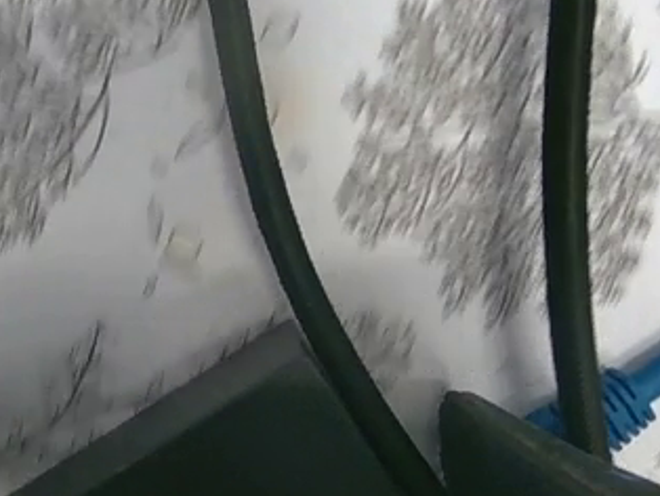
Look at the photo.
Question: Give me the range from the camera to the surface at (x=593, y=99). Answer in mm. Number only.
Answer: 150

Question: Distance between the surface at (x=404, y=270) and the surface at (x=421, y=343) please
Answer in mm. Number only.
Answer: 14

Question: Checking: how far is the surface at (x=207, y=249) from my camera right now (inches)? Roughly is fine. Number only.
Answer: 6

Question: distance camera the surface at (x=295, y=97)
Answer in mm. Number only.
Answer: 143

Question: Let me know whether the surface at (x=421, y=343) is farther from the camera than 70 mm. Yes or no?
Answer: yes

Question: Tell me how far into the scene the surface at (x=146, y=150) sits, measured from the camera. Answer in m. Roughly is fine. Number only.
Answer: 0.14

